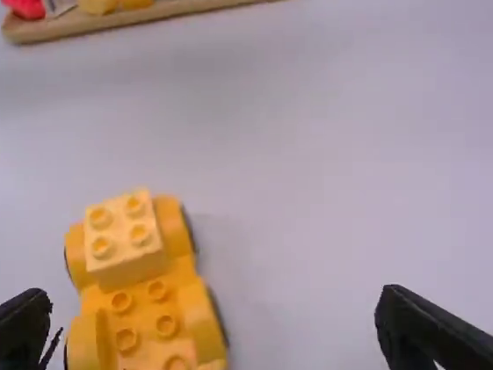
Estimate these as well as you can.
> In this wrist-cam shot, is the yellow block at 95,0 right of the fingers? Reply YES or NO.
NO
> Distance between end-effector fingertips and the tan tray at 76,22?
roughly 16.5 inches
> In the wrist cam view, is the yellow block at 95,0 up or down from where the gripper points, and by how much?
3.4 inches up in the wrist view.
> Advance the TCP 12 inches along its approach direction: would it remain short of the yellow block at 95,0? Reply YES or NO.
YES
